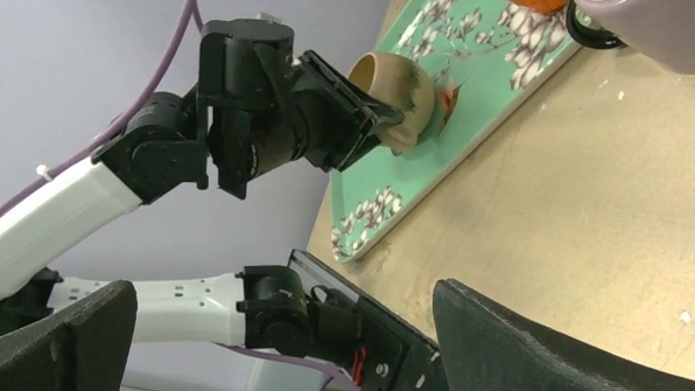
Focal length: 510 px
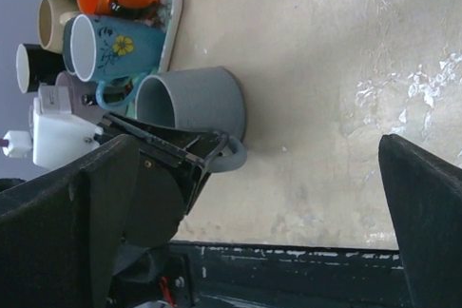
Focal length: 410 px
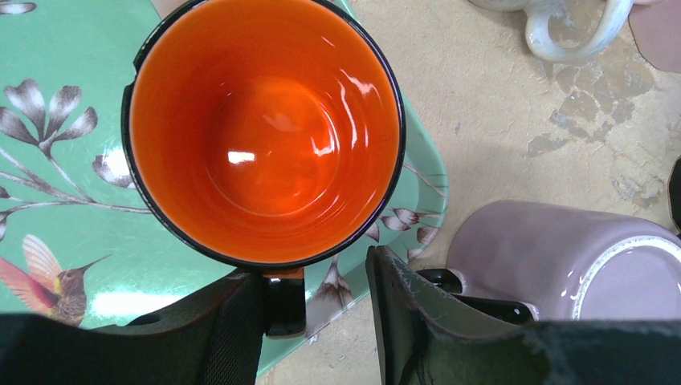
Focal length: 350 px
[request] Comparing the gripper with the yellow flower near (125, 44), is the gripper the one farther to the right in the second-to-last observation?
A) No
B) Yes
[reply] B) Yes
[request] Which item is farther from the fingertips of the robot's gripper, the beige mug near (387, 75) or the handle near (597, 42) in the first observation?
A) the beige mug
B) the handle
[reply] A) the beige mug
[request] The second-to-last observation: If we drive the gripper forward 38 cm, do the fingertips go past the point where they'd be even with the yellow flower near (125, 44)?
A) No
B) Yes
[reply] B) Yes
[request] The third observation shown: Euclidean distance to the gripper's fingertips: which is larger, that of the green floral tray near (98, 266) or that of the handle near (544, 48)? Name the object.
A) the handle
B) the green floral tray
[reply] A) the handle
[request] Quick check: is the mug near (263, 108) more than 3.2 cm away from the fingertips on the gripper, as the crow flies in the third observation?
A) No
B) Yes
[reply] B) Yes
